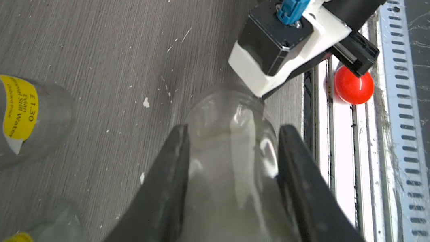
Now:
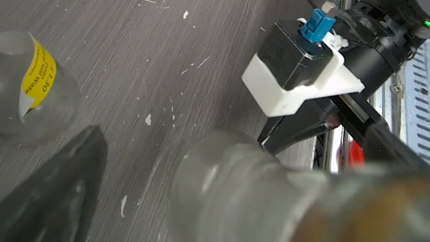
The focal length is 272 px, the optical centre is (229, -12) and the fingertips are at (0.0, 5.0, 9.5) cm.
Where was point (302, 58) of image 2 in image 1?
[280, 51]
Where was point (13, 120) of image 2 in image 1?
[8, 155]
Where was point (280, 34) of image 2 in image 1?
[255, 28]
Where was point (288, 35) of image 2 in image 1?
[263, 28]
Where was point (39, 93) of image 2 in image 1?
[26, 127]
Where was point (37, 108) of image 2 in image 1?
[30, 136]
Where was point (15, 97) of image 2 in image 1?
[1, 140]
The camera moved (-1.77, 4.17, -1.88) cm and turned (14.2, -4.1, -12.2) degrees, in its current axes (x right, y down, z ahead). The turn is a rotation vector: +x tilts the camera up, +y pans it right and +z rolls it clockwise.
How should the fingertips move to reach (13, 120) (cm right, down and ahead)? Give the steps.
In image 1: (8, 155)
Lens distortion: small
Without the rotation = (8, 155) rotated by (-14.2, 4.1, 12.2) degrees = (-37, 190)
Disparity in y = 190 − 120 = 70 px
Pixels from centre = 190 − (-12) = 202 px
Depth = (focal length × move down − pixels from centre × move ahead) ÷ disparity = (272 × 4.17 − 202 × (-1.88)) ÷ 70 = (1134.24 − (-379.76)) ÷ 70 = 1514 ÷ 70 = 21.6 cm
Right of the camera ≈ -17.3 cm
Down from the camera ≈ 9.8 cm
From the fingertips = (right, down, depth) − fingertips = (-17.3, 9.8, 21.6) − (0.0, 5.0, 9.5) = (-17.3, 4.8, 12.1) cm
If I closed now, would that point be between the fingertips? no
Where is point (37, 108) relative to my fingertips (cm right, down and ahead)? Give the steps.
In image 1: (30, 136)
Lens distortion: small
Without the rotation = (30, 136) rotated by (-14.2, 4.1, 12.2) degrees = (-7, 173)
Disparity in y = 173 − 108 = 65 px
Pixels from centre = 173 − (-12) = 185 px
Depth = (focal length × move down − pixels from centre × move ahead) ÷ disparity = (272 × 4.17 − 185 × (-1.88)) ÷ 65 = (1134.24 − (-347.8)) ÷ 65 = 1482.04 ÷ 65 = 22.8 cm
Right of the camera ≈ -16.2 cm
Down from the camera ≈ 9.4 cm
From the fingertips = (right, down, depth) − fingertips = (-16.2, 9.4, 22.8) − (0.0, 5.0, 9.5) = (-16.2, 4.4, 13.3) cm
If I closed now, would that point be between the fingertips? no
